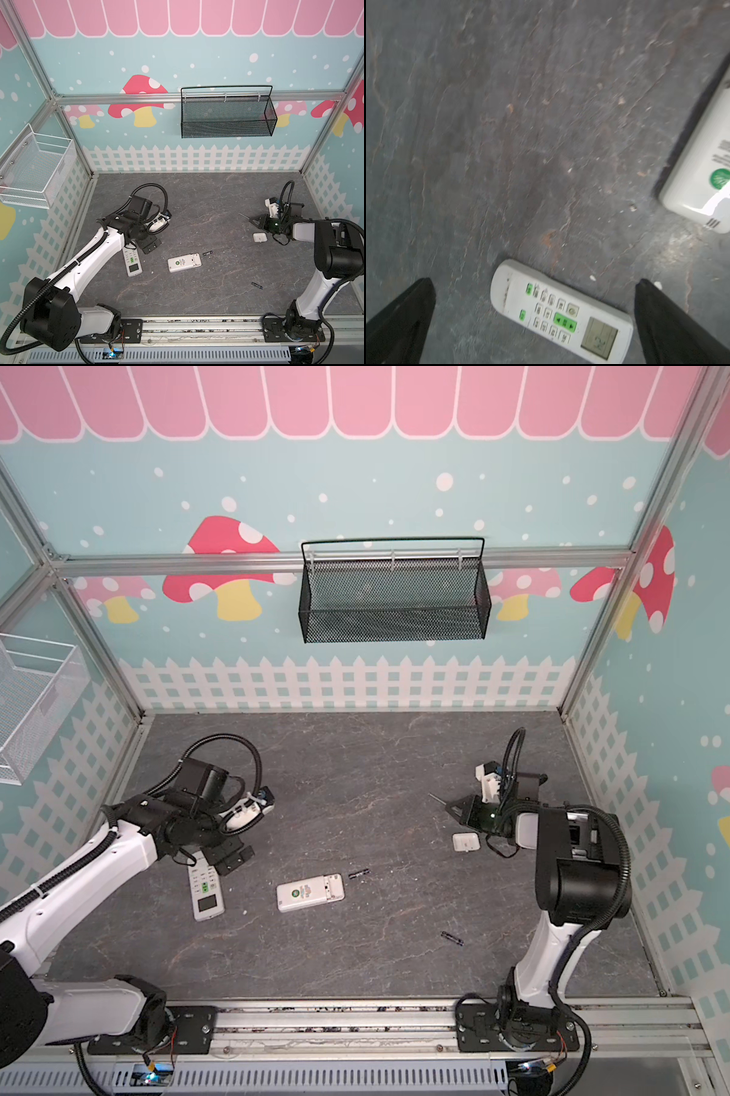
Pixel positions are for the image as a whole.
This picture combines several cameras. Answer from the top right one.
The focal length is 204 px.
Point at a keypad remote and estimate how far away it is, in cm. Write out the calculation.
Pixel: (561, 314)
Edges: (548, 339), (572, 289)
Apparent size = √((572 − 548)² + (339 − 289)²) = 55 px
True size ≈ 5.8 cm
Distance from the camera = focal length × true size / apparent size = 204 × 5.8 / 55 = 21.5 cm
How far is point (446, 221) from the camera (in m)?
0.263
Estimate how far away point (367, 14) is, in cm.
27.1
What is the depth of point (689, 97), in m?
0.174
